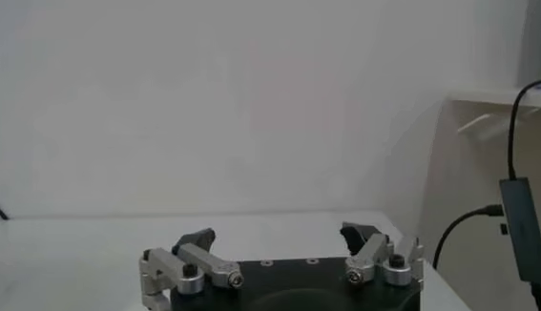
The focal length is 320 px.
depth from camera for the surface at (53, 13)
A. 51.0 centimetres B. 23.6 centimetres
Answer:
A
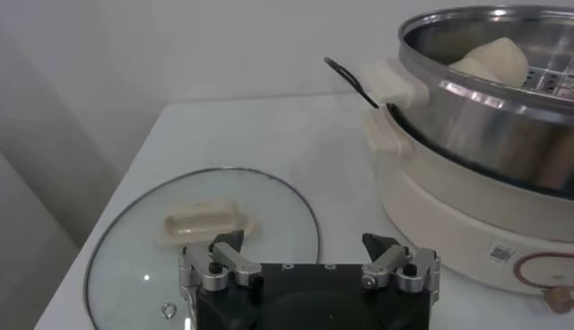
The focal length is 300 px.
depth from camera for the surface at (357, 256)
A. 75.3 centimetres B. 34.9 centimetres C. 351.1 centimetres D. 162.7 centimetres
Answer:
B
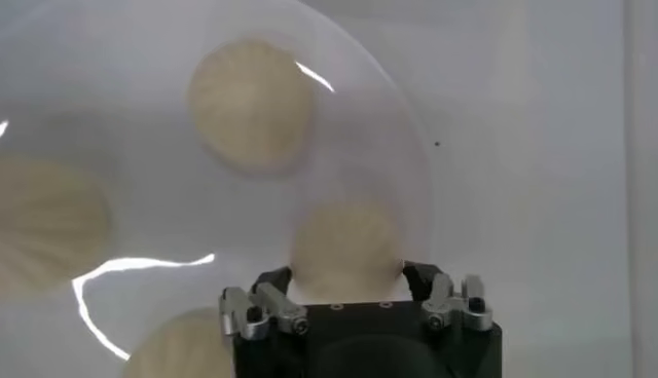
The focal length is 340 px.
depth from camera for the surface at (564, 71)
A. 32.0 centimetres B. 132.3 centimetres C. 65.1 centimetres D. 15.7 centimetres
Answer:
A
